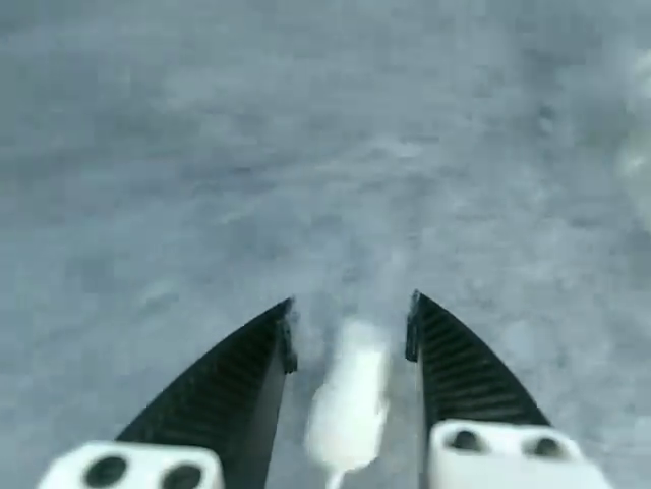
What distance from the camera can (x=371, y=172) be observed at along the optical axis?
13.3 cm

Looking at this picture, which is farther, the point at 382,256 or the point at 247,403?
the point at 382,256

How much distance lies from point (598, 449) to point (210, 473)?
0.134m

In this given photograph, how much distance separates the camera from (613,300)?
0.437 feet

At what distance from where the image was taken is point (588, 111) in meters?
0.120

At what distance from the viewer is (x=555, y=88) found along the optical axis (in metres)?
0.120

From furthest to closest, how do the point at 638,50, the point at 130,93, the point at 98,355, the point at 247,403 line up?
the point at 98,355
the point at 130,93
the point at 638,50
the point at 247,403

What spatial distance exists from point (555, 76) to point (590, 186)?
3.1cm

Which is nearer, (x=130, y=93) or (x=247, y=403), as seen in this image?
(x=247, y=403)

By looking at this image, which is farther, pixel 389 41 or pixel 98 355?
pixel 98 355

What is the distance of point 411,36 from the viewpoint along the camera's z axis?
12.1 centimetres

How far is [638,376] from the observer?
139mm

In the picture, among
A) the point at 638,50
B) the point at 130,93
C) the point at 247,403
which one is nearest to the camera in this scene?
the point at 247,403

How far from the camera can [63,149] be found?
0.476ft

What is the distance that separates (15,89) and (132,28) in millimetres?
44

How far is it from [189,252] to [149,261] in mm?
15

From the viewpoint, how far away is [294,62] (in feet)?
0.418

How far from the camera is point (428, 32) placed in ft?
0.396

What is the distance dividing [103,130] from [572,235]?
14.2cm

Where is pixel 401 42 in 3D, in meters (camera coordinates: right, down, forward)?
(0.020, -0.053, 0.122)

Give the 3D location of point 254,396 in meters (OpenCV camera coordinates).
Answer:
(-0.015, 0.031, 0.095)

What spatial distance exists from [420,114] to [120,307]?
4.59 inches

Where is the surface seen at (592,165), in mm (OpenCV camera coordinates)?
(72, -21, 124)
